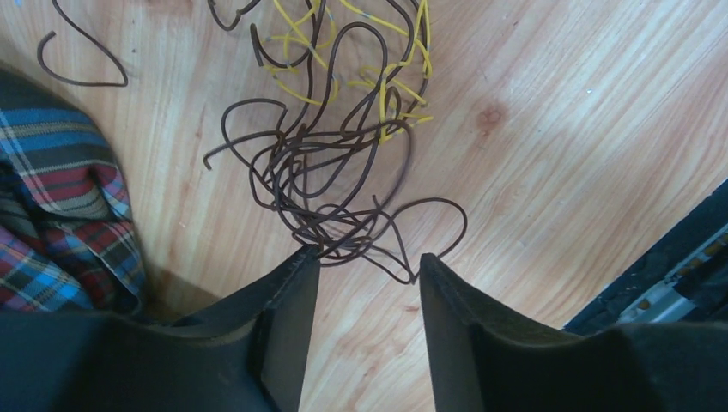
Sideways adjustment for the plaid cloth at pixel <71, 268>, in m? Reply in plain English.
The off-center distance of the plaid cloth at pixel <71, 268> from the gripper centerline is 0.182 metres to the left.
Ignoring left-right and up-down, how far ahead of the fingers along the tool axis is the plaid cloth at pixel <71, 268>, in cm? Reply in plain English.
The forward distance from the fingertips along the approach axis to the plaid cloth at pixel <71, 268> is 3.1 centimetres.
